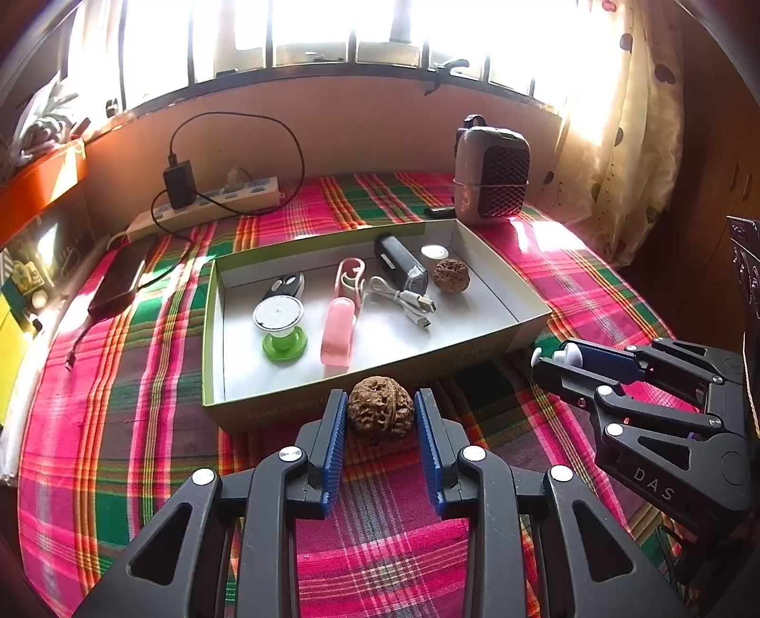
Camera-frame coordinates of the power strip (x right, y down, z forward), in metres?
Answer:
(-0.173, -0.181, 0.358)
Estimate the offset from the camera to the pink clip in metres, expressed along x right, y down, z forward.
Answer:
(-0.024, -0.010, 0.197)
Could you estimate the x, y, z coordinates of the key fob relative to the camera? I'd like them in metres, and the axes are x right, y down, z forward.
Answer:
(-0.071, -0.030, 0.219)
